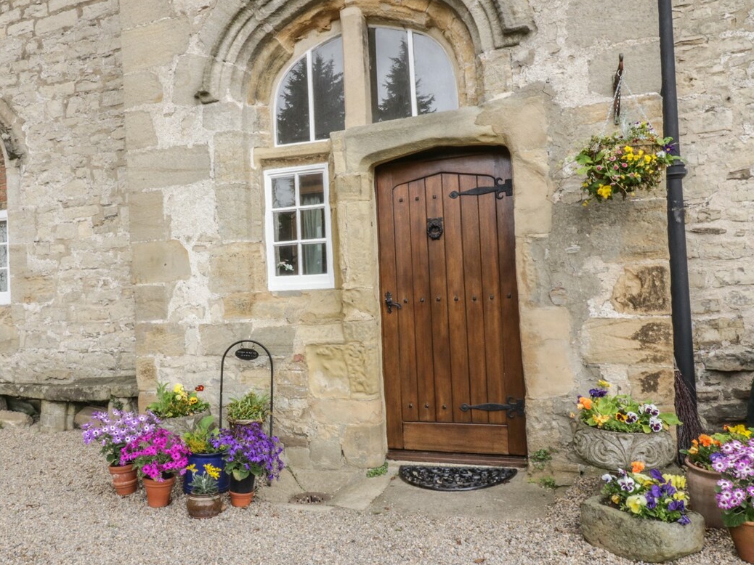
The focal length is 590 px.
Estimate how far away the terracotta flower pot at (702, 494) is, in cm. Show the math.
Endpoints: (687, 460), (723, 527)
Physical span: about 39.4 cm
Apparent span = sqrt((723 - 687)^2 + (527 - 460)^2) = 76 px
Depth = focal length * physical span / apparent span = 590 * 39.4 / 76 = 305.9 cm
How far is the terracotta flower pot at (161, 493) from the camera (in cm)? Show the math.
Endpoints: (142, 481), (175, 481)
Physical span: about 21.5 cm
Apparent span = 175 - 142 = 33 px
Depth = focal length * physical span / apparent span = 590 * 21.5 / 33 = 384.4 cm
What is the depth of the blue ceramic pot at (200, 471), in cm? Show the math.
Endpoints: (182, 475), (228, 475)
Physical span: about 29.3 cm
Apparent span = 228 - 182 = 46 px
Depth = focal length * physical span / apparent span = 590 * 29.3 / 46 = 375.8 cm
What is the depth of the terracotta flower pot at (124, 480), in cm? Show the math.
Endpoints: (122, 465), (122, 496)
Physical span: about 21.5 cm
Apparent span = 496 - 465 = 31 px
Depth = focal length * physical span / apparent span = 590 * 21.5 / 31 = 409.2 cm
